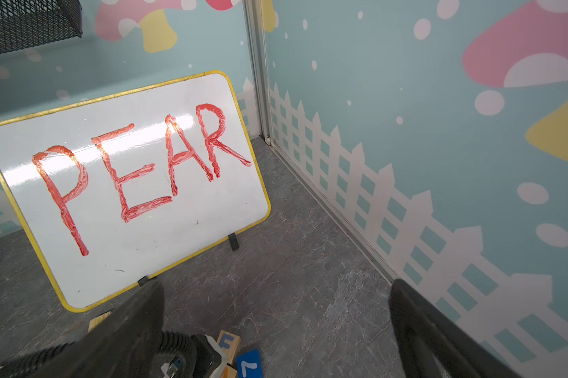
Input: I need the offset from my fingertips to the block at (228, 341) along my own left/right, up/down and forward/back axes. Answer in cm. Leave out the unit. Use signs: + is right and up and forward.
Output: [-6.9, -26.1, 12.5]
Input: how much further does the gripper need to advance to be level with the whiteboard at (109, 224)
Answer in cm. Leave out the unit.
Output: 22.5
Input: Does the whiteboard at (109, 224) lie on the left-hand or right-hand side of the gripper?
Output: left
